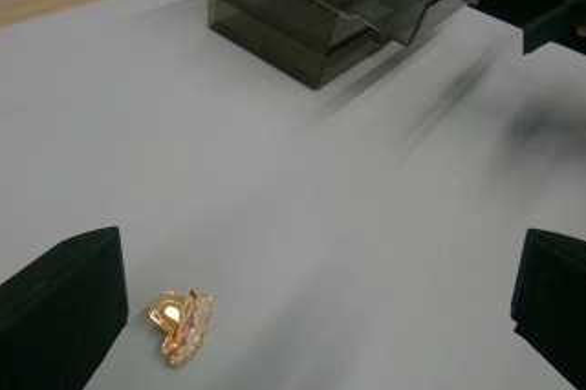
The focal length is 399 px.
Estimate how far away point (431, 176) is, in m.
0.312
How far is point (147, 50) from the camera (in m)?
0.349
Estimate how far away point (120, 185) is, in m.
0.257
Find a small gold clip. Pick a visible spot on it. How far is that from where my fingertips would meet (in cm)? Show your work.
Where the fingertips would meet: pixel (317, 240), depth ≈ 11.4 cm
Small gold clip: pixel (180, 324), depth ≈ 20.2 cm
Forward = object depth - fingertip depth = 20.2 - 11.4 = 8.8 cm
Right of the fingertips ≈ -6.2 cm
Down from the fingertips ≈ 4.9 cm
Total distance = sqrt(forward^2 + right^2 + down^2) = sqrt(8.8^2 + (-6.2)^2 + 4.9^2) = 11.8 cm
